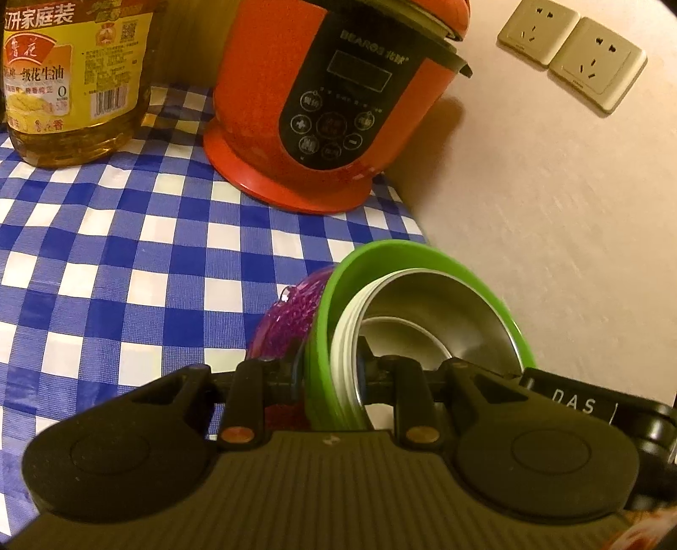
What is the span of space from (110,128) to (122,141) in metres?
0.030

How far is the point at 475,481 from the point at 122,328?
19.9cm

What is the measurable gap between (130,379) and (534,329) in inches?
12.74

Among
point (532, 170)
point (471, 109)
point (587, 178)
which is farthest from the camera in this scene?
point (471, 109)

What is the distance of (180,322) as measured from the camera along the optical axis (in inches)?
7.35

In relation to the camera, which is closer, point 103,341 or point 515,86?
point 103,341

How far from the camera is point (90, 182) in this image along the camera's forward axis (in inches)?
8.36

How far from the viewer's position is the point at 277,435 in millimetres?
61

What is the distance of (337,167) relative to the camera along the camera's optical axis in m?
0.254

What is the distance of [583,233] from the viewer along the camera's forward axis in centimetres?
20.6

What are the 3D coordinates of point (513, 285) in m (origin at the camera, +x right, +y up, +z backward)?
(0.179, -0.018, -0.272)

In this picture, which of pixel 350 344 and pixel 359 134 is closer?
pixel 350 344

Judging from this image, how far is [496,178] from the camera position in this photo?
290 millimetres

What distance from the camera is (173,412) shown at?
63 millimetres

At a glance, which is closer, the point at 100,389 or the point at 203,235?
the point at 100,389

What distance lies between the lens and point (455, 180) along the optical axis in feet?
1.105

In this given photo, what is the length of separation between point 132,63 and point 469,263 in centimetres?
38.5

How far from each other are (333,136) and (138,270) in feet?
0.574

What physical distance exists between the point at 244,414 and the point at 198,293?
0.155 metres

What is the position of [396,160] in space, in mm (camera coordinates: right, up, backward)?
(95, 153, -426)

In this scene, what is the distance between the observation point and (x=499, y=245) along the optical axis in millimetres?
286

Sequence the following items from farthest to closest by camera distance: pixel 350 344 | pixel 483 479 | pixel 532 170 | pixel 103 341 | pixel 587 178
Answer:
pixel 532 170 > pixel 587 178 > pixel 103 341 > pixel 350 344 > pixel 483 479

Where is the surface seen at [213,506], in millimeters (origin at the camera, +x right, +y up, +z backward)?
(-20, -40, -39)
